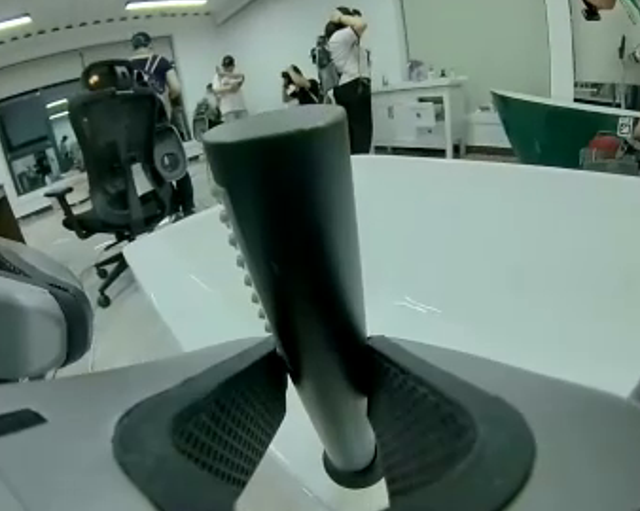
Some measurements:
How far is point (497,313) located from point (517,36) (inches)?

Measured point to point, point (497,313) and point (517,36) are 114.6 in apart.

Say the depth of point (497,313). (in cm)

The distance between the lens and point (497,313) is 64.4 cm.

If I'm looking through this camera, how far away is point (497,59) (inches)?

The distance between the lens and point (497,59) is 83.6 in.

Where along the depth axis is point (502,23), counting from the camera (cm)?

The distance between the lens and point (502,23) is 187.8 cm.

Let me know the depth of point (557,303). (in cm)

In camera coordinates, point (557,303) has a depth of 54.7 cm.

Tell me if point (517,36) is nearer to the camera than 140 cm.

nope

